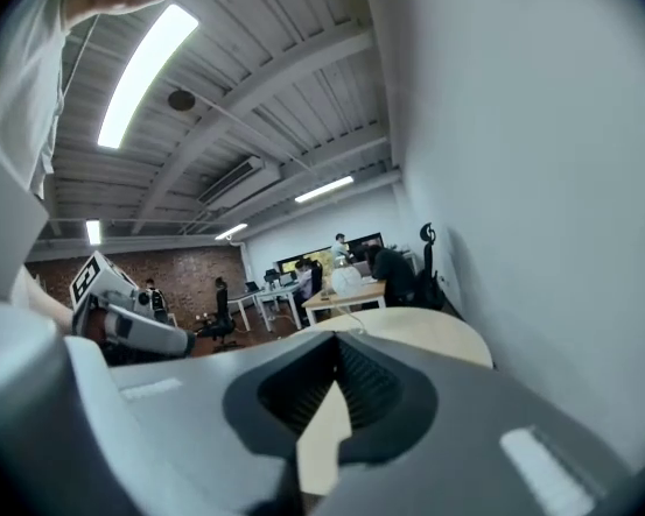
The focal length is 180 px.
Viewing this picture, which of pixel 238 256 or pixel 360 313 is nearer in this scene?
pixel 360 313

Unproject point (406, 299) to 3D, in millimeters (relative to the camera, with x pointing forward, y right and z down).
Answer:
(1482, 761, 392)

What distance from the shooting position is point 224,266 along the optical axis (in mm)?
4960

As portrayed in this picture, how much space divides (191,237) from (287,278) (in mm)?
2870

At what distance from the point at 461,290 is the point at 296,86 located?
269.8 centimetres

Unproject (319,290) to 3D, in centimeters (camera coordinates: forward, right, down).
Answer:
(309.6, -6.4, 58.1)

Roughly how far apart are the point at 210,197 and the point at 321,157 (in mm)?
1904

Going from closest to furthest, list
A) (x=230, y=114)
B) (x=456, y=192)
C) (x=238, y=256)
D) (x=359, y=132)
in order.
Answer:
(x=456, y=192)
(x=230, y=114)
(x=359, y=132)
(x=238, y=256)

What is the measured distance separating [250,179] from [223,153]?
0.554m

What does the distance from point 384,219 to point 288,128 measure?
2.728 meters

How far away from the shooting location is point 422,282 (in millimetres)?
1468

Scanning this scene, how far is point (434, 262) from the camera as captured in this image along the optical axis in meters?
2.307

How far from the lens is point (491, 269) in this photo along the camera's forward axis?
0.757m

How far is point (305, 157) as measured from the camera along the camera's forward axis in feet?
8.822

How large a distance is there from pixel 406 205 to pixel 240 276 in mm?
4996

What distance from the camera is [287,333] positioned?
2879mm

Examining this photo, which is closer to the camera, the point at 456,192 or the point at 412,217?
the point at 456,192

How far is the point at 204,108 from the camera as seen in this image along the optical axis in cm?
122.7

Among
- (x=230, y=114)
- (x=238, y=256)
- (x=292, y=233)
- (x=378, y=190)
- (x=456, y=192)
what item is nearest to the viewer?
(x=456, y=192)

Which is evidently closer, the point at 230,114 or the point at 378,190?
the point at 230,114

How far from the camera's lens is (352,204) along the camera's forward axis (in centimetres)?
402.0

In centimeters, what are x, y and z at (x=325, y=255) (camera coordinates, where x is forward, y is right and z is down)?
(436.7, 8.6, -5.9)

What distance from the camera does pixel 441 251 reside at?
180.8 centimetres
